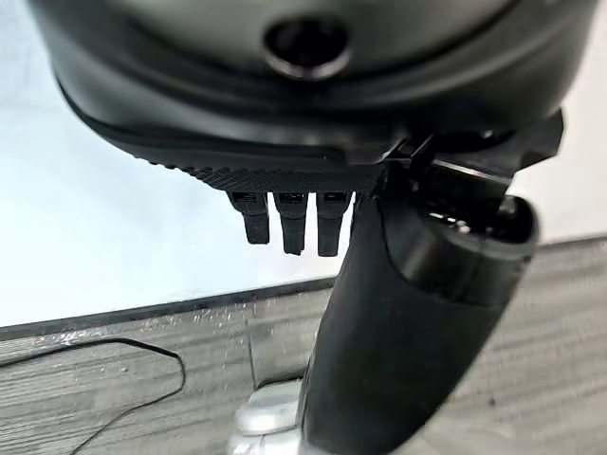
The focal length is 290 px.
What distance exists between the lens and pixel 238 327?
58.3 centimetres

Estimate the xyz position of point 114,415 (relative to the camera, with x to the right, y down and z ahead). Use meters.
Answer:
(-0.365, 0.317, 0.512)

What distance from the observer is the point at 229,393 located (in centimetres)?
54.4

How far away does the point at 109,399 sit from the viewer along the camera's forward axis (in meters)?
0.520

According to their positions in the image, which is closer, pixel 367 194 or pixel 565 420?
pixel 367 194

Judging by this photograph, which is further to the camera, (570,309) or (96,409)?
(570,309)

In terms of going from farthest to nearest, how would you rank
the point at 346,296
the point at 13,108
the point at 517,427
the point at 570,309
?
1. the point at 570,309
2. the point at 517,427
3. the point at 13,108
4. the point at 346,296

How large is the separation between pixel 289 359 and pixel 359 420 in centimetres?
53.5

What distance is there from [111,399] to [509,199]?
68.9cm

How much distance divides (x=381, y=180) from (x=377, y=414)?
0.203ft

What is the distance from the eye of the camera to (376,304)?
6.5 centimetres

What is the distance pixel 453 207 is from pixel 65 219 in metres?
0.385

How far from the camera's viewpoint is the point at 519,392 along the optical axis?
62.0 centimetres

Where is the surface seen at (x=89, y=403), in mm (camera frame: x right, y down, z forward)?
(-414, 299, 517)

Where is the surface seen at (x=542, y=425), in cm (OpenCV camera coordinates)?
(47.8, 39.6, 60.4)

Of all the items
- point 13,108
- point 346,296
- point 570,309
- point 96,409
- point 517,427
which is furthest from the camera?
point 570,309

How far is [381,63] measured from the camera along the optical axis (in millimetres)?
44

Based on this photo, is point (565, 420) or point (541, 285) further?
point (541, 285)

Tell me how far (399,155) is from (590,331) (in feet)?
3.069

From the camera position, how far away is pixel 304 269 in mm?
551

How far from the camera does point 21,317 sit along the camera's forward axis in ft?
1.685

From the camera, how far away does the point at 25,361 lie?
0.529 m

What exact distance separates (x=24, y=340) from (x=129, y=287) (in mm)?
284
